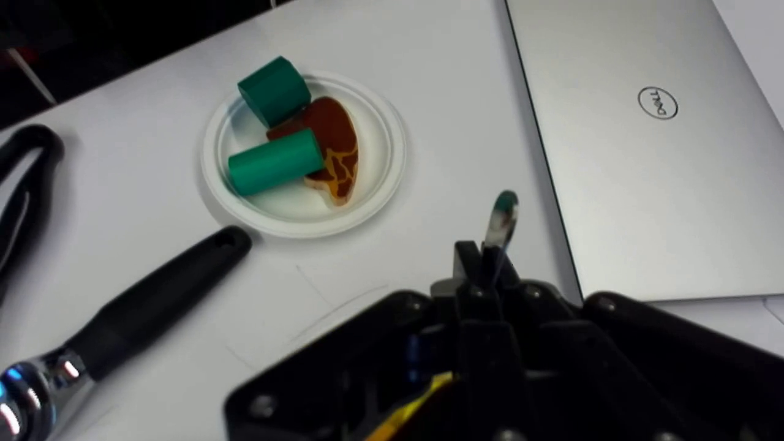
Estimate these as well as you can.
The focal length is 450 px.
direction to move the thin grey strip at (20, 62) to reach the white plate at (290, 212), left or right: right
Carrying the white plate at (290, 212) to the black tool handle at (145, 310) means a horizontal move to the left in the frame.
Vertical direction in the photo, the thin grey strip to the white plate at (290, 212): down.
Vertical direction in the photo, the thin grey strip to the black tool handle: down.
